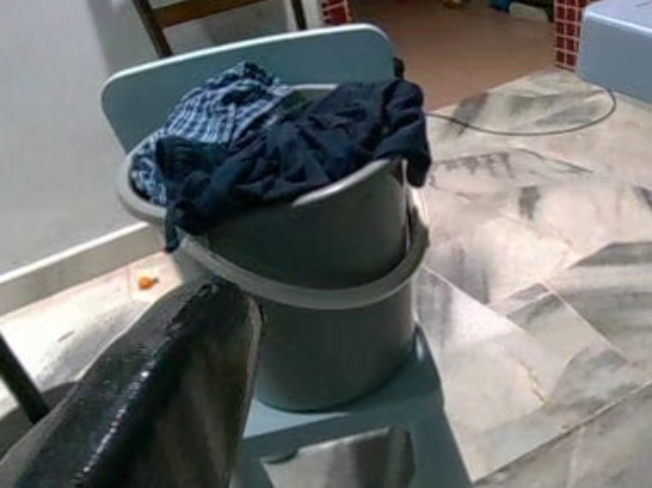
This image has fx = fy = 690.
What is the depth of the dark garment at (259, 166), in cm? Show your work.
Real size ≈ 26.7 cm
Endpoints: (167, 190), (424, 124)
Size in the image = √((424 − 167)² + (190 − 124)²) = 265 px
Distance from the camera = focal length × real size ÷ size in the image = 690 × 26.7 ÷ 265 = 69.5 cm
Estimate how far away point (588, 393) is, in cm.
119.9
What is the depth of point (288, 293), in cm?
66.6
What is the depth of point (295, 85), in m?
0.878
